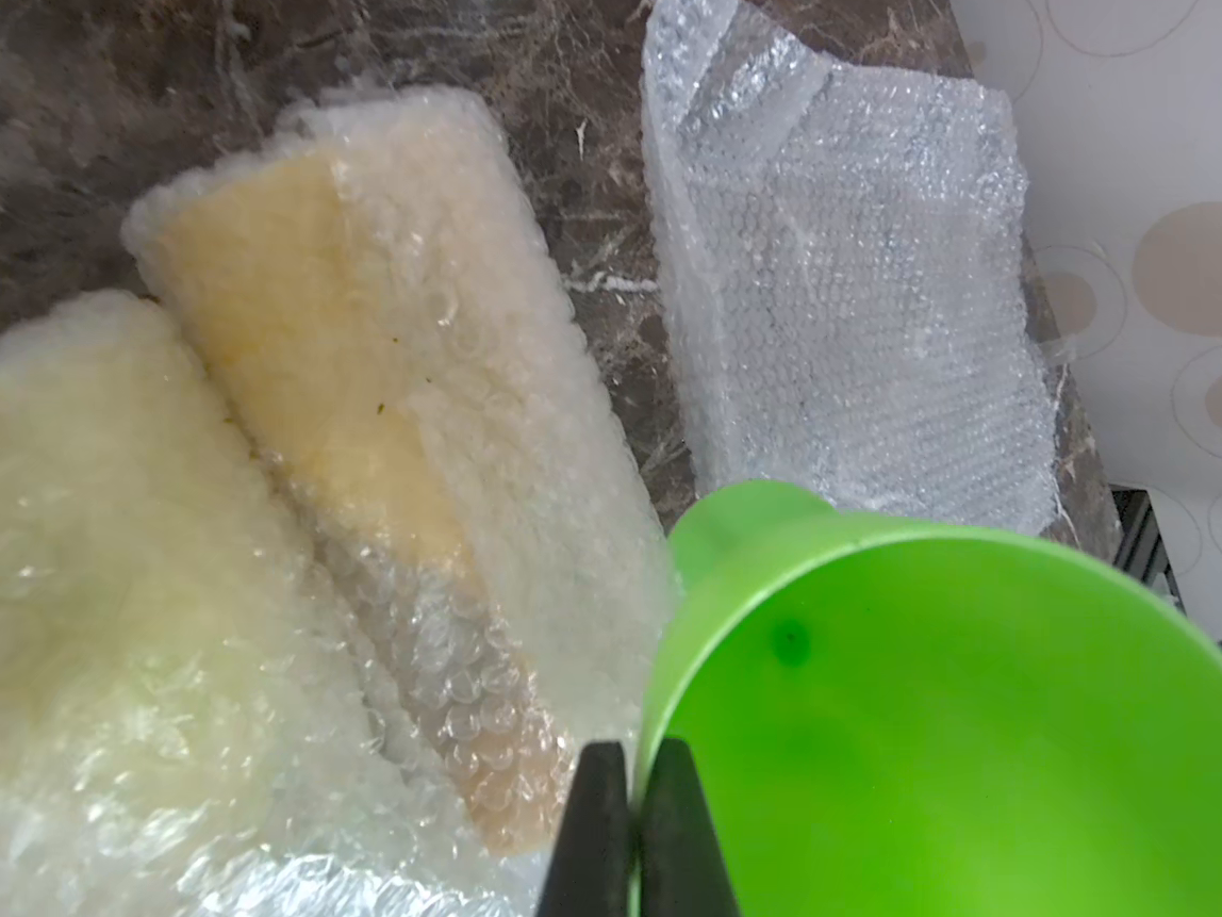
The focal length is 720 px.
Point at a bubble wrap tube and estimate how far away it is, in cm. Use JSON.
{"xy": [346, 262], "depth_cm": 15.0}
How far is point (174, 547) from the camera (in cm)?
13.3
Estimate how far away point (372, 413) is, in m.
0.15
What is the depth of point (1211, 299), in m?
0.58
